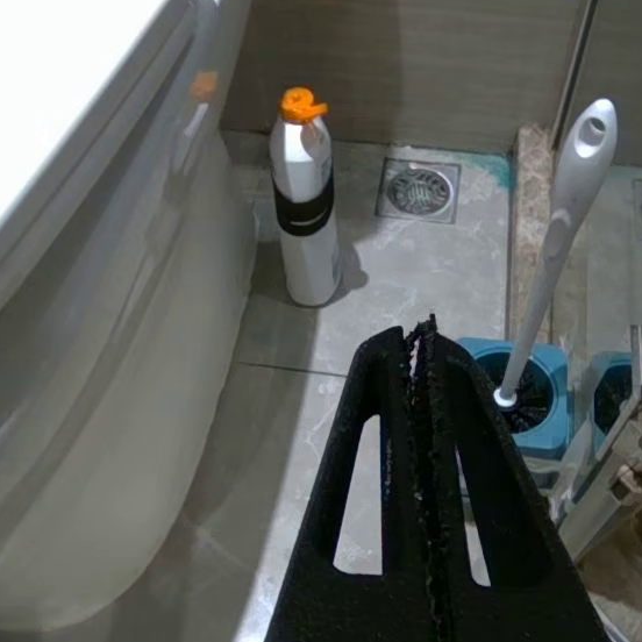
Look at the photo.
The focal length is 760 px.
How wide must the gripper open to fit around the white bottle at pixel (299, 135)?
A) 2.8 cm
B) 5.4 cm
B)
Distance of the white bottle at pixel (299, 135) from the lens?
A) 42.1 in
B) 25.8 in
B)
